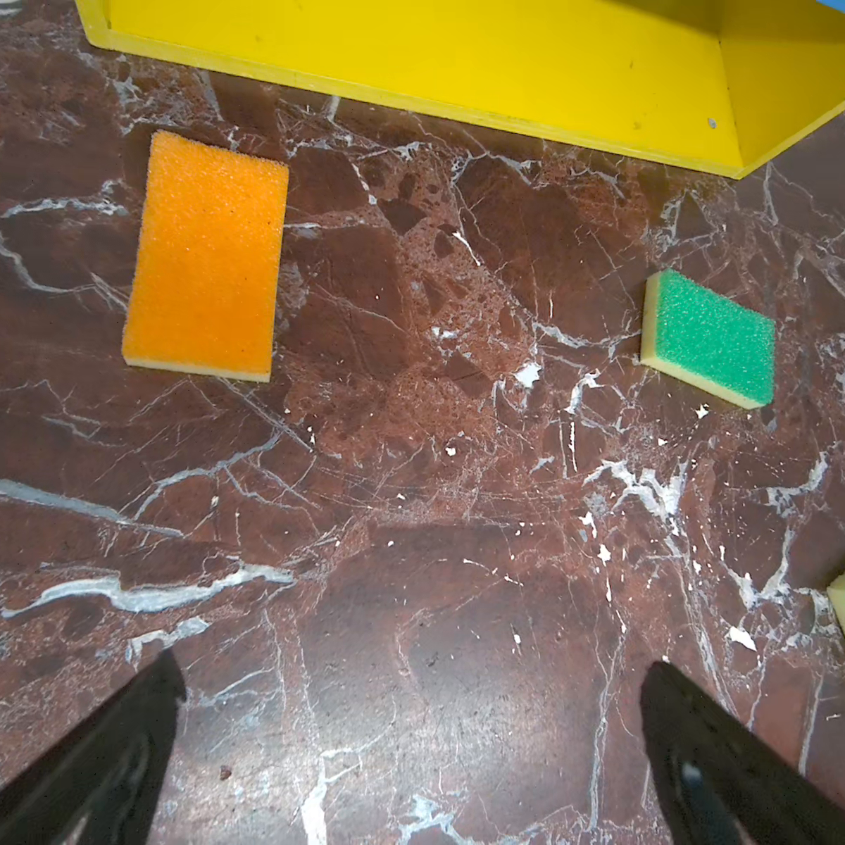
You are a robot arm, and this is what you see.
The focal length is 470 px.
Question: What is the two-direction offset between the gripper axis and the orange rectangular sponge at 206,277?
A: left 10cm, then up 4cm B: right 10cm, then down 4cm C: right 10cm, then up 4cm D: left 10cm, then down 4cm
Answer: A

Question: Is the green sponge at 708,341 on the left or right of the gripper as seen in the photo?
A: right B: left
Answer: A

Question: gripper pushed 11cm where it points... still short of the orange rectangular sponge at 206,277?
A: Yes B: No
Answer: A

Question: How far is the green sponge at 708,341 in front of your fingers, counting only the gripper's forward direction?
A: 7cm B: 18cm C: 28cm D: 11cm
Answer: C

